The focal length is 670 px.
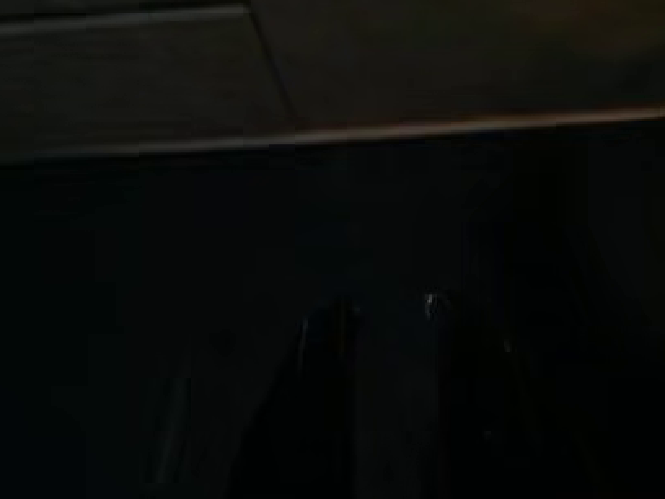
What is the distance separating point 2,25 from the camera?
0.390 metres

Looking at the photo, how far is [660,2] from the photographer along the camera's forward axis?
0.405 metres

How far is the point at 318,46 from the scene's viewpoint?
0.452 meters

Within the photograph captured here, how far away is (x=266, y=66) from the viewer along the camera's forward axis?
0.482 metres

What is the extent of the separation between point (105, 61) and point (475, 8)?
0.831 feet

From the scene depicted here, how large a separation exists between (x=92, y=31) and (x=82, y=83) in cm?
9.8

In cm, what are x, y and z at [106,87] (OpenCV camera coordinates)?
(-17.3, -12.5, 50.6)

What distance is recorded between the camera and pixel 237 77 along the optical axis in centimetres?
50.2

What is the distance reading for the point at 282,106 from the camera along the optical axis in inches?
22.97

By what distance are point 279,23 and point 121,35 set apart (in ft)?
0.330

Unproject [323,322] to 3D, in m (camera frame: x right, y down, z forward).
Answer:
(-0.001, 0.010, 0.090)

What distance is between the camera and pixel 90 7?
374mm

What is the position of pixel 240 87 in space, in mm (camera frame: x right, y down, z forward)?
(-73, -130, 524)

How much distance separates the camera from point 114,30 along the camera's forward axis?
1.330ft

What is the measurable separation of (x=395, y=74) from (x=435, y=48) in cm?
5.6

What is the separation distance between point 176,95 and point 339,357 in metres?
0.487

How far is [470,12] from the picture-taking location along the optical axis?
1.333 feet
